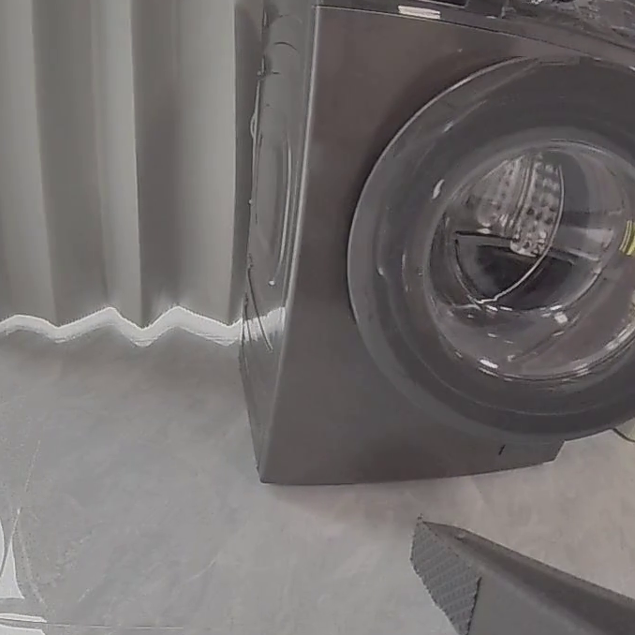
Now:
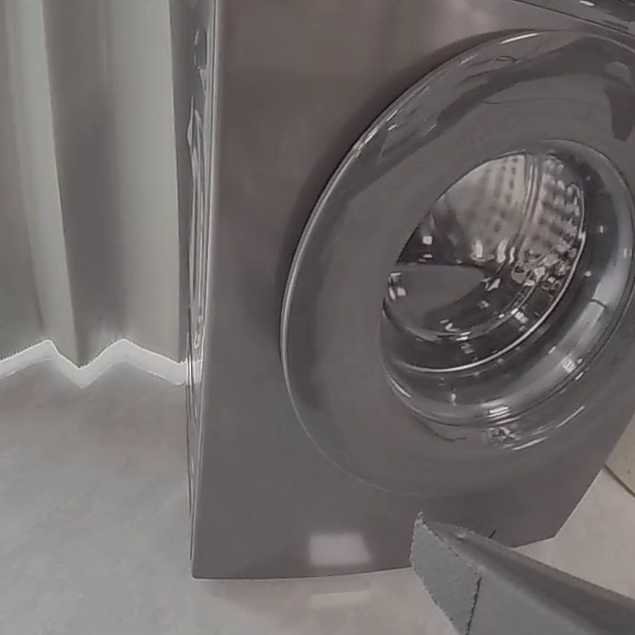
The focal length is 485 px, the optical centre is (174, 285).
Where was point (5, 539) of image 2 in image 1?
[96, 461]
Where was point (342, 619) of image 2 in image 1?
[384, 517]
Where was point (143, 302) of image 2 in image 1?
[198, 274]
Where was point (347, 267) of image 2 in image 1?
[394, 211]
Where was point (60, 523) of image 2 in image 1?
[142, 448]
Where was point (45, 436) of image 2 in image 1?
[119, 383]
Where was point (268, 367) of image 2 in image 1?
[336, 286]
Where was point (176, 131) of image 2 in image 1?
[237, 124]
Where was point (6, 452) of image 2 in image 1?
[86, 396]
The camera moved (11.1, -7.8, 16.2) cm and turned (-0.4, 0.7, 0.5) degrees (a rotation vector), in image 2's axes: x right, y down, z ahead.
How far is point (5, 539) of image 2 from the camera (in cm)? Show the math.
Same point in image 1: (96, 461)
Lens distortion: too large to triangulate
Depth: about 65.8 cm
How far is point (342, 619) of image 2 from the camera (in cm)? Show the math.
Same point in image 1: (384, 517)
Lens distortion: too large to triangulate
Depth: about 54.7 cm
